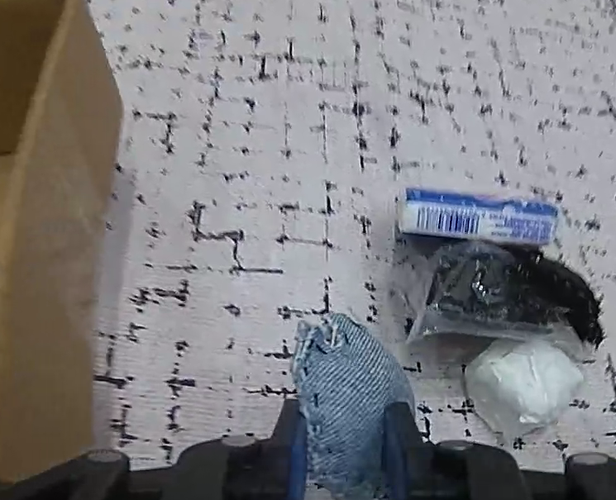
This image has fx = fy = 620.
Quick one: depth of the blue denim pouch in inches? No need to be exact. Digits only.
6
How far away does the cardboard box sit from the point where this was shot in inches? No need to be exact. Digits only.
7
Find the distance between point column 454, row 464 and the camera. Measure in inches. No need to be exact. Digits only.
4
Locate a patterned bedspread with one point.
column 358, row 50
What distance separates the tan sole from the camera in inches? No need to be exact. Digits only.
no tan sole in this image
Next: point column 301, row 188 or the blue-and-white packet, which is closer to the camera?
blue-and-white packet
